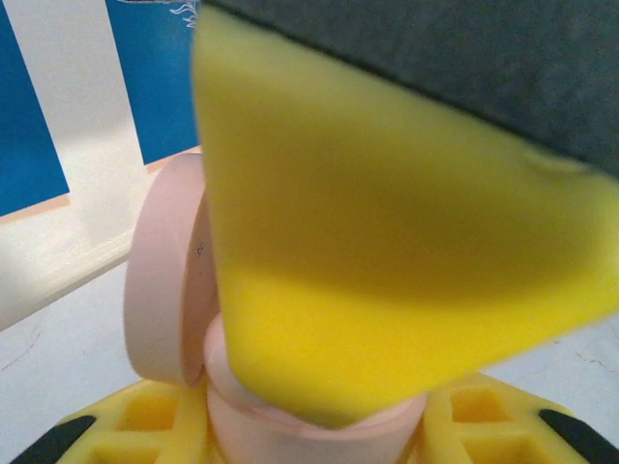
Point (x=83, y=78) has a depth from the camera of 0.505 meters.
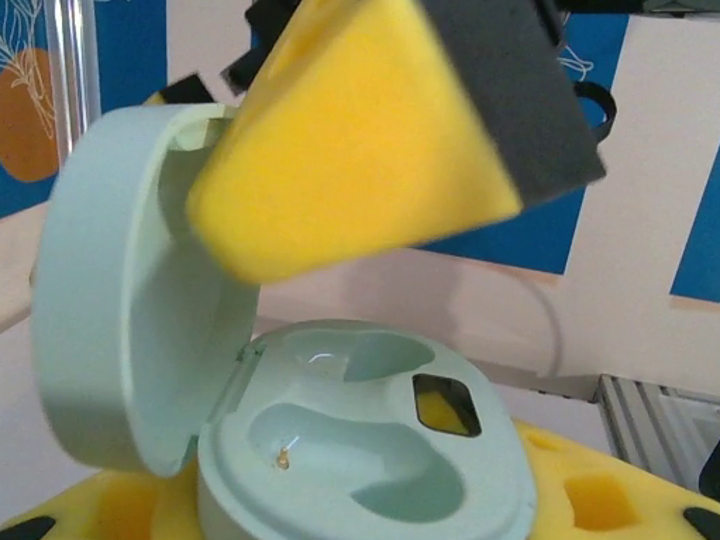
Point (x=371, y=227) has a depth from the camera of 0.068 meters.
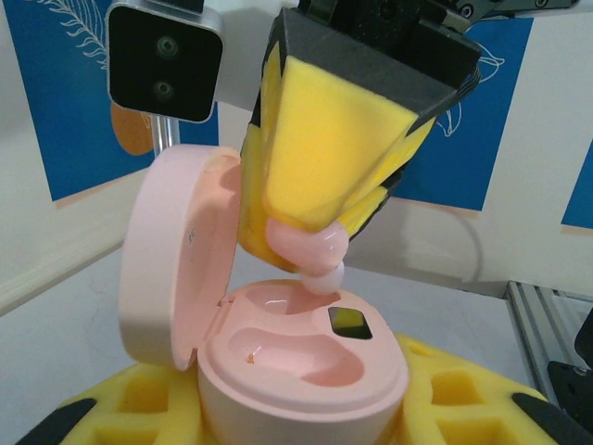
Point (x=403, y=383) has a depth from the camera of 0.061 meters.
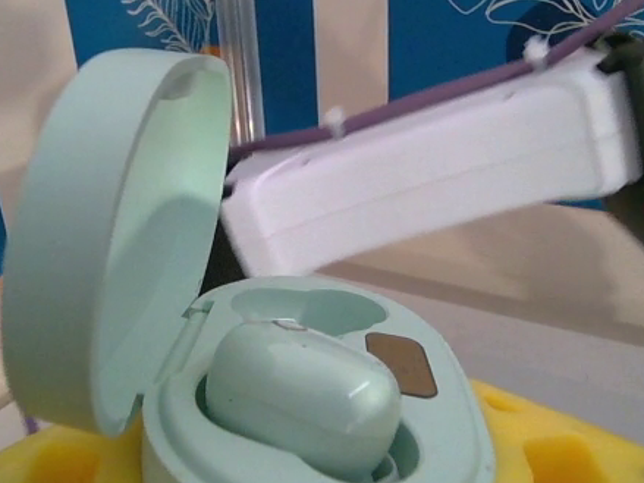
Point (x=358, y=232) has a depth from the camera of 0.263 meters.
